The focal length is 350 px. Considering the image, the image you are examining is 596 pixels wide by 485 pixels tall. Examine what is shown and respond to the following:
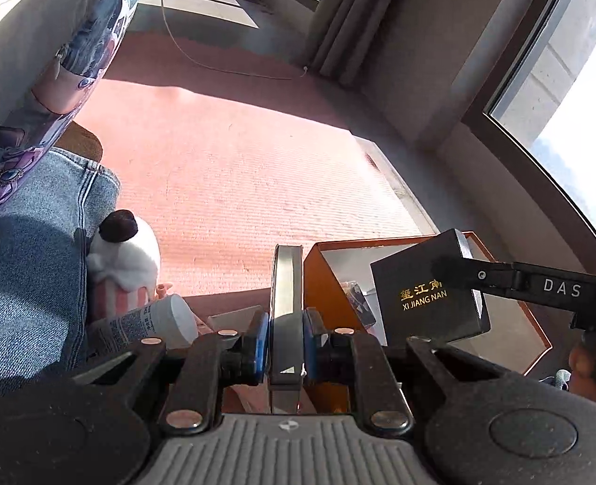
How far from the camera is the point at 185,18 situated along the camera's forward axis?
47.49 inches

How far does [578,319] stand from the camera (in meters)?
0.124

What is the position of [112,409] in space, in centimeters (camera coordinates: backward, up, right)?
(-5.8, -3.4, -3.7)

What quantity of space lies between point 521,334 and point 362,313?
10.26 inches

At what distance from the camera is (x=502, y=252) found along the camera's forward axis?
2.581ft

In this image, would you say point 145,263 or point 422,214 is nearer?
point 145,263

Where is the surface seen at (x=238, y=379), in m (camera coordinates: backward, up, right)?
(-0.099, -0.041, -0.018)

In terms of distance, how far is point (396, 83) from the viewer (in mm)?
1055

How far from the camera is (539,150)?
1.111m

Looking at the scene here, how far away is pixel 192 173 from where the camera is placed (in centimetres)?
50.9

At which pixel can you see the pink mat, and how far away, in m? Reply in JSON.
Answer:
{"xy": [249, 165], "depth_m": 0.581}

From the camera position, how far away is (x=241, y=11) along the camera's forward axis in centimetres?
166.6

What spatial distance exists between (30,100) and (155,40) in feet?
2.858

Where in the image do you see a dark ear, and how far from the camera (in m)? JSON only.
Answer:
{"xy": [119, 226], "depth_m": 0.271}

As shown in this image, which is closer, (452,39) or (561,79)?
(452,39)

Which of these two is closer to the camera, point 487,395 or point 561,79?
point 487,395

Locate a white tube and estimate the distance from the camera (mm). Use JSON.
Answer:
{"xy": [155, 323], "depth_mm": 238}

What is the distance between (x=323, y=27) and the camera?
3.502 feet

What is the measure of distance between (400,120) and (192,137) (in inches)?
28.85

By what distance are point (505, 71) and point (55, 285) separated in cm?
111.8
